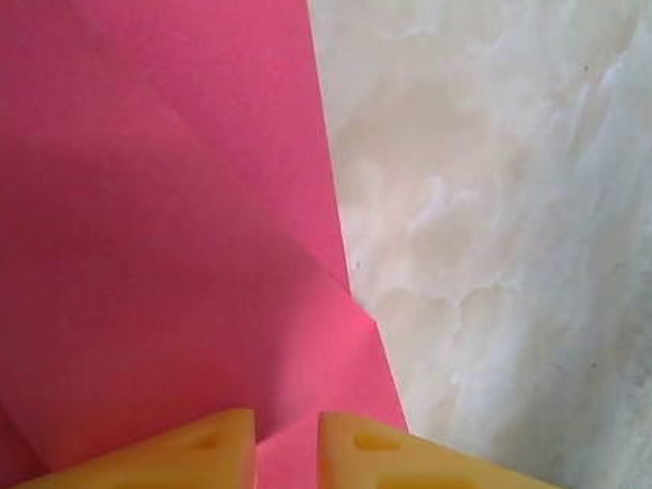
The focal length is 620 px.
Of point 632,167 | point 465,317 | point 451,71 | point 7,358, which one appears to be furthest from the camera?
point 632,167

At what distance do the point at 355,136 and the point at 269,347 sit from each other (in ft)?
0.120

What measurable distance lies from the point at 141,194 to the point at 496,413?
0.124m

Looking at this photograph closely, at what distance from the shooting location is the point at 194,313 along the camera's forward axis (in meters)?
0.083

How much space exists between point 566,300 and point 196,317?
5.30 inches

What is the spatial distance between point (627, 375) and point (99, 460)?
229 mm

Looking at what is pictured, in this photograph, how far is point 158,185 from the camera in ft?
0.247

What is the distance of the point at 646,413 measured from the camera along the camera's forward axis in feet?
0.933

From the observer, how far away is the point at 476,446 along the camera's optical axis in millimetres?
161

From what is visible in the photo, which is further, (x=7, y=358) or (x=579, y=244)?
(x=579, y=244)

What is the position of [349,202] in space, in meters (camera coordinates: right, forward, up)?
(0.004, 0.104, 0.007)

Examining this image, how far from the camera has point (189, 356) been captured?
0.083 meters

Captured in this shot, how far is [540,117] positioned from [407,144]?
0.053m

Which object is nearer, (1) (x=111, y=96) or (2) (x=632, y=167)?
(1) (x=111, y=96)

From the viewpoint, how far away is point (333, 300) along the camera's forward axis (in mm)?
103

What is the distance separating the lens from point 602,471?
0.252 m

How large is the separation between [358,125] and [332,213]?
0.015 metres

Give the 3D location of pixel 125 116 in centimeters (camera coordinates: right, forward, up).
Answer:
(-2.3, 7.0, 1.5)

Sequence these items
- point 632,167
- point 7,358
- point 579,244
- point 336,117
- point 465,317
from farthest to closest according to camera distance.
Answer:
point 632,167, point 579,244, point 465,317, point 336,117, point 7,358

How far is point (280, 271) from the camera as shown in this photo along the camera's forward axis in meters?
0.093

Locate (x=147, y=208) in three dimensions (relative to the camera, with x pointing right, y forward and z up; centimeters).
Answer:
(-2.2, 7.5, 0.4)

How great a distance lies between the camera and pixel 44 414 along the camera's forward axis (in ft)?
0.230

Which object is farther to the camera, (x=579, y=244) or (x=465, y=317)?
(x=579, y=244)
